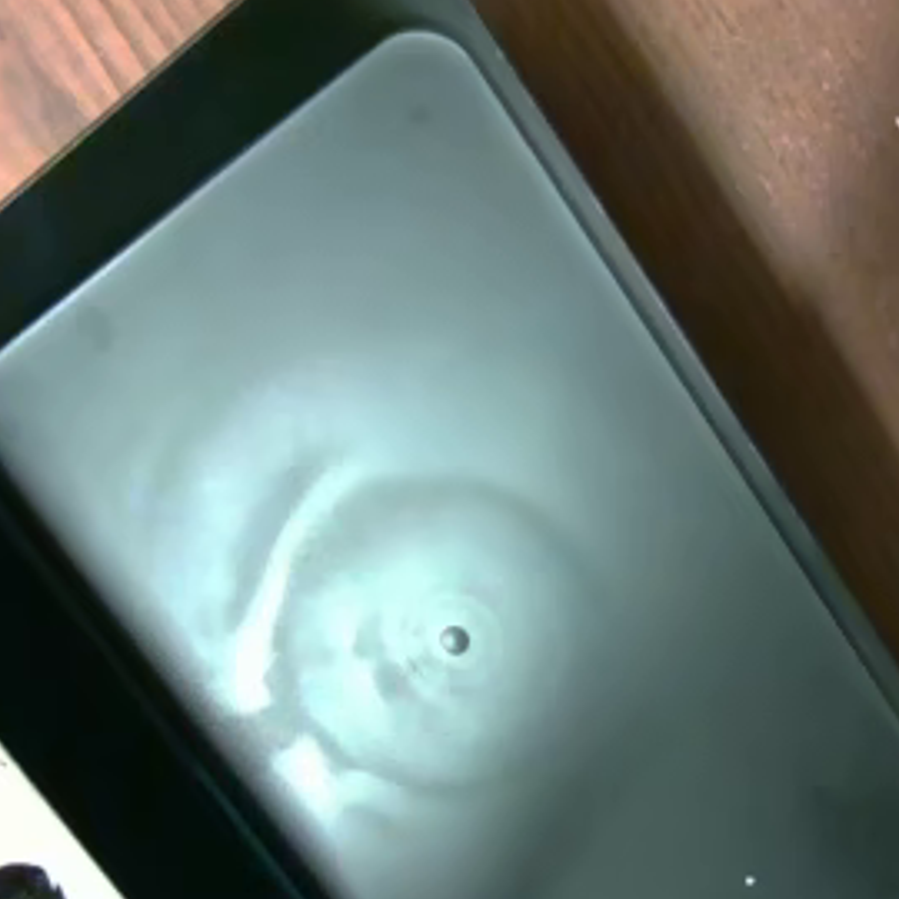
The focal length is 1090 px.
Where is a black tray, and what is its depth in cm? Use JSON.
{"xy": [294, 487], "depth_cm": 27.0}
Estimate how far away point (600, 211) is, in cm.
22.4
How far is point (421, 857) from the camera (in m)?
0.293
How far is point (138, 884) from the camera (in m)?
0.266
